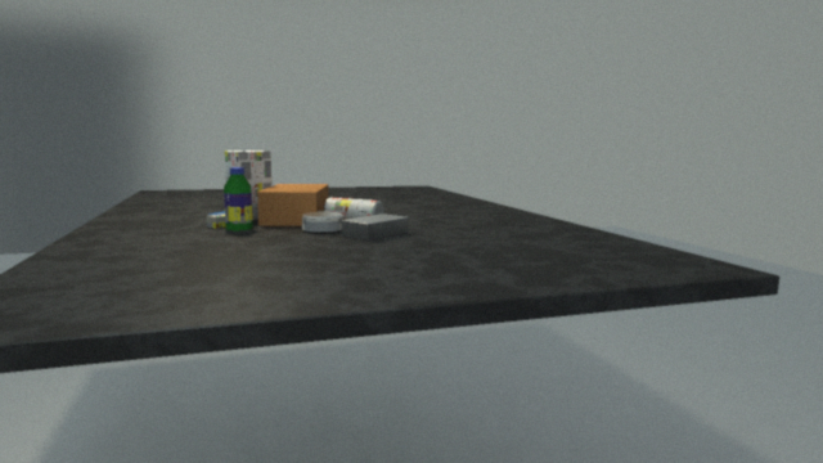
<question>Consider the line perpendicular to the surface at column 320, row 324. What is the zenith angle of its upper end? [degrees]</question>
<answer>89</answer>
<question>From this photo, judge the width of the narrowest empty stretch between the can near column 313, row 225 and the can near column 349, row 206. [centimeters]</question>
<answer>6.5</answer>
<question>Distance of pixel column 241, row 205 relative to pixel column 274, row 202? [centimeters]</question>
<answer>8.3</answer>
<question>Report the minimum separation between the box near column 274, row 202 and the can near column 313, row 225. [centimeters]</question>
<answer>2.0</answer>
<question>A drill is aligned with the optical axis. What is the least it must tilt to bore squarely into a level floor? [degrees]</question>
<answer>80</answer>
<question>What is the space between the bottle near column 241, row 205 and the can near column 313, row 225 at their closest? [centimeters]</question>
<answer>11.1</answer>
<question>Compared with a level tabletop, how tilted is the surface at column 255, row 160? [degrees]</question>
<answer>90</answer>
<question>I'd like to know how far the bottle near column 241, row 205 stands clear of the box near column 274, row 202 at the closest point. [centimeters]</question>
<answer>2.1</answer>
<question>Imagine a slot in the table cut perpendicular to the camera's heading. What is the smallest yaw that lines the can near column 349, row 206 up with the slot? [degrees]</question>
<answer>25</answer>
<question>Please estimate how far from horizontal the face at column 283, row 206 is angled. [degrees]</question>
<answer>90</answer>
